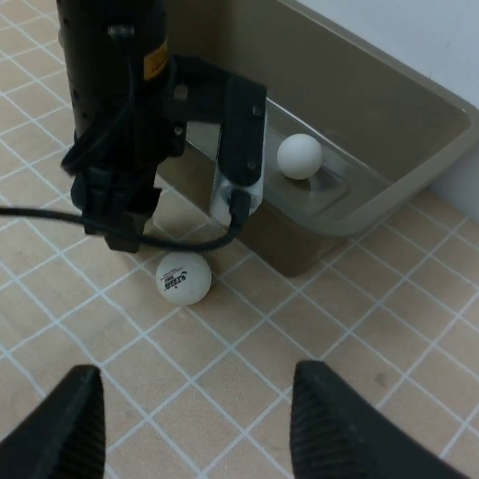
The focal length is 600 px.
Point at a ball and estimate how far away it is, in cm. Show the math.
Position in the image: (183, 273)
Edges: (156, 279), (211, 279)
Apparent size = 211 - 156 = 55 px
Real size: about 3.9 cm
Depth = focal length * real size / apparent size = 600 * 3.9 / 55 = 42.5 cm
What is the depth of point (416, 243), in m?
0.521
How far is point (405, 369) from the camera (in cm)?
43.5
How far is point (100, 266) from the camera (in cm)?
46.4
